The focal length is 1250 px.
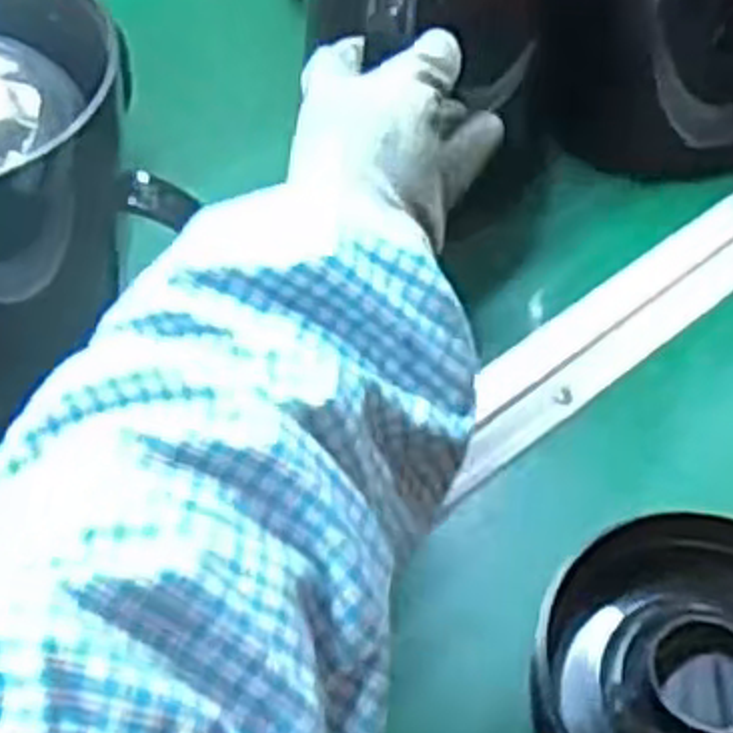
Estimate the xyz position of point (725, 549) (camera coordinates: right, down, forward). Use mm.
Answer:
(135, 68, 477)

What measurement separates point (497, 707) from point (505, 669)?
0.01 metres

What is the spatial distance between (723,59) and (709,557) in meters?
0.27

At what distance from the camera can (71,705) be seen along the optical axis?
24.7 centimetres

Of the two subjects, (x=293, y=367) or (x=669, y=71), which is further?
(x=669, y=71)

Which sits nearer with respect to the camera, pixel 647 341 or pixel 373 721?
pixel 373 721

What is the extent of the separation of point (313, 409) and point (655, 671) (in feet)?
0.69

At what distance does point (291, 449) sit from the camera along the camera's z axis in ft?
1.01

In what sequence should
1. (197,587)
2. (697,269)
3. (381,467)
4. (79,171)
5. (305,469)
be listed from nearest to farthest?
(197,587) < (305,469) < (381,467) < (79,171) < (697,269)

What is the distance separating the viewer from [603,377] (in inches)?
22.74

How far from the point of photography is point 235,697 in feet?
0.90

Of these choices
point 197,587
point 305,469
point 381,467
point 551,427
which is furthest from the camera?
point 551,427

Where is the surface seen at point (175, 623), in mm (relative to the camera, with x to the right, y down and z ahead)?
(-41, 54, 269)

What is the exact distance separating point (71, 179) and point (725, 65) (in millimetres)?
341

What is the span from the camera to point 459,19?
21.89 inches

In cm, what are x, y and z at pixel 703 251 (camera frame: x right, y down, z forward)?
(16.8, -5.8, 62.1)

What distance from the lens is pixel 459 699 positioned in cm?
48.2

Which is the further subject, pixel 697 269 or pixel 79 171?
pixel 697 269

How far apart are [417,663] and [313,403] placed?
0.19 meters

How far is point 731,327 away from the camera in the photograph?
0.60 m

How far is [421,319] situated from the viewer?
0.38m

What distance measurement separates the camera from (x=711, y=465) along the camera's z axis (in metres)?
0.55

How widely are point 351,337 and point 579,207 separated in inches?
12.72
